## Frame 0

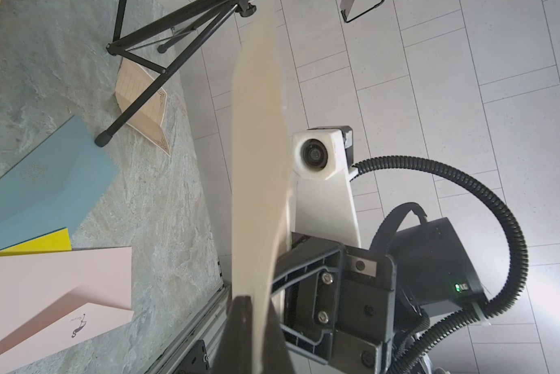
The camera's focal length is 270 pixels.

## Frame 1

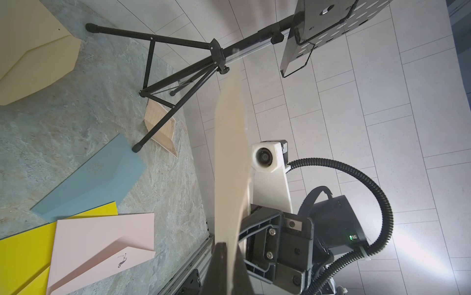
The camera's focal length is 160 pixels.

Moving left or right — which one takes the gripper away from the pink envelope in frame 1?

Right

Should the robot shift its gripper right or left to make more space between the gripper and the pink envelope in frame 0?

Right

